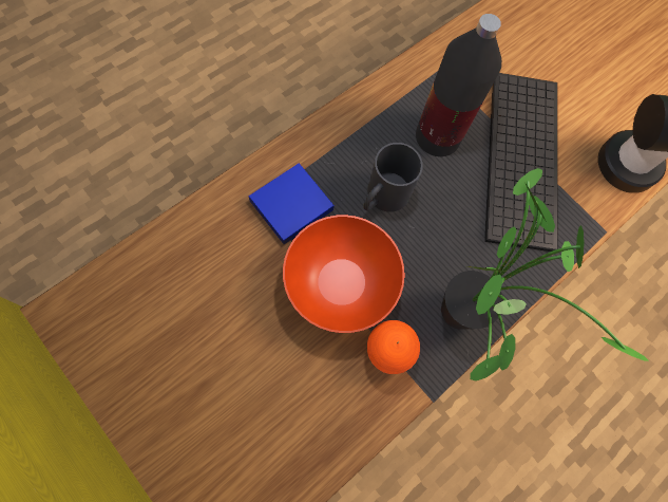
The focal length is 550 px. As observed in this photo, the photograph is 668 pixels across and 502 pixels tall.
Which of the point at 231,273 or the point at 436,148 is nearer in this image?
the point at 231,273

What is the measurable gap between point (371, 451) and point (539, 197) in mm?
534

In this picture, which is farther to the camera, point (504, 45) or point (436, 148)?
point (504, 45)

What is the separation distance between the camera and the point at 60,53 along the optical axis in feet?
6.125

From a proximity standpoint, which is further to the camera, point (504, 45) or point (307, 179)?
point (504, 45)

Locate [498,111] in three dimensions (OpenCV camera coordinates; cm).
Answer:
(31.7, -26.8, 104.6)

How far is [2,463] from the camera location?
526 mm

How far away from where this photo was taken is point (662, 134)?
0.865 metres

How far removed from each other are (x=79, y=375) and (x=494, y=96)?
0.878m

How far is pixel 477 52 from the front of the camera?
2.543 feet

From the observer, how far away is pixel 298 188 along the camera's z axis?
967mm

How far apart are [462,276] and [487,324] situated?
0.275 feet

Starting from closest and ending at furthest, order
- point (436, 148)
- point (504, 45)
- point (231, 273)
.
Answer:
1. point (231, 273)
2. point (436, 148)
3. point (504, 45)

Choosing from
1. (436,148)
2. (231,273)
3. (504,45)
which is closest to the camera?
(231,273)

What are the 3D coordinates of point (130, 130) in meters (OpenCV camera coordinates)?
(-0.650, -0.385, 1.793)

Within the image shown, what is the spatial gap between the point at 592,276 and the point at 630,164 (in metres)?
0.820

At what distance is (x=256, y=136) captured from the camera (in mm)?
1811

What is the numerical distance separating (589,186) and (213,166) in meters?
1.150

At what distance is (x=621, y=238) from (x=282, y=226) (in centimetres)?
131.8

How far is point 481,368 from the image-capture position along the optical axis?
710mm

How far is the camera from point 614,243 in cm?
176.3

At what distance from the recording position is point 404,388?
895mm

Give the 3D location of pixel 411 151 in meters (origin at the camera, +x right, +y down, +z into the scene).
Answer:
(0.128, -0.165, 0.913)
